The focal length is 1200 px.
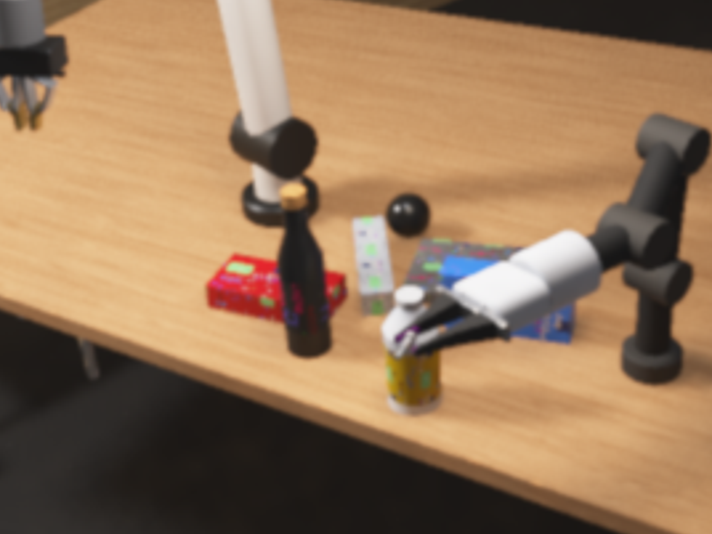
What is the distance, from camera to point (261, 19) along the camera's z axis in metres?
1.647

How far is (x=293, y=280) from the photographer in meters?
1.470

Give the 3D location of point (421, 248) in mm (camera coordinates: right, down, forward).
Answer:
(91, -26, 1698)

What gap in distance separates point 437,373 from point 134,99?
106.9 centimetres

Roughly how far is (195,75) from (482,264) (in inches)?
38.52

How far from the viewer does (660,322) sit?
141.2 centimetres

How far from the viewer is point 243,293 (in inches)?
63.12

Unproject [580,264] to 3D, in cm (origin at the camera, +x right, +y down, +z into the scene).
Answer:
(21.6, -0.3, 117.8)

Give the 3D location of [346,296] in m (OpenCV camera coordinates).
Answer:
(-0.013, 0.040, 1.641)

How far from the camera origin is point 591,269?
3.880 feet

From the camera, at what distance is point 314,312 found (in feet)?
4.917

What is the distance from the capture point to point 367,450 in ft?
8.885

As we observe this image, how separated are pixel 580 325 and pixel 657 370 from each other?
5.90 inches

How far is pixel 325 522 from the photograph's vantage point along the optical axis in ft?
8.303

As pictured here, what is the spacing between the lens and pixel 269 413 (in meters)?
2.838
